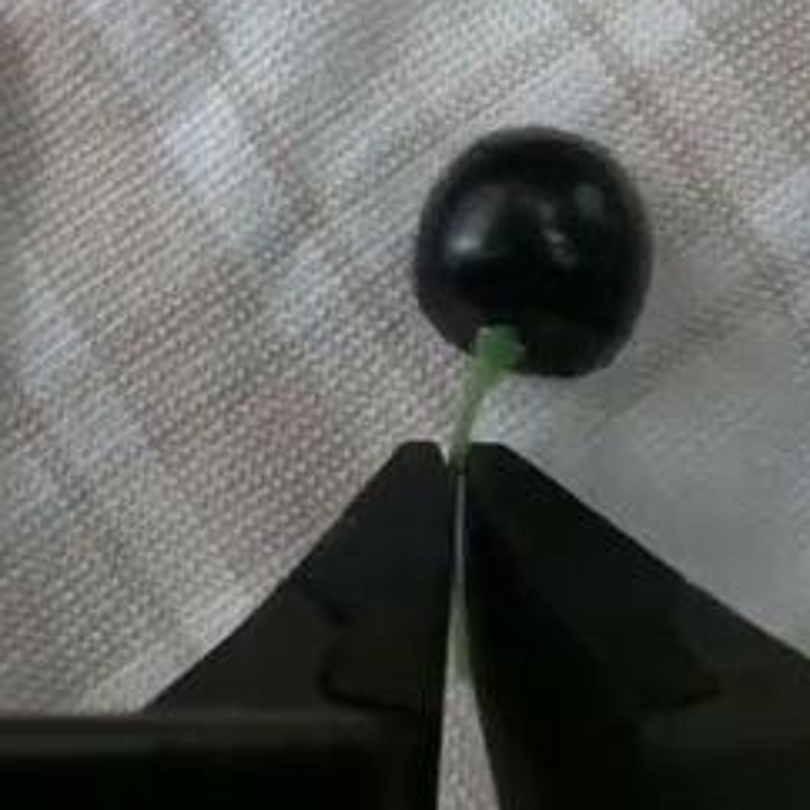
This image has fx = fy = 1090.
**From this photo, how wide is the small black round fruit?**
around 2.3 cm

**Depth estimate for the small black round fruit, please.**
around 10.3 cm

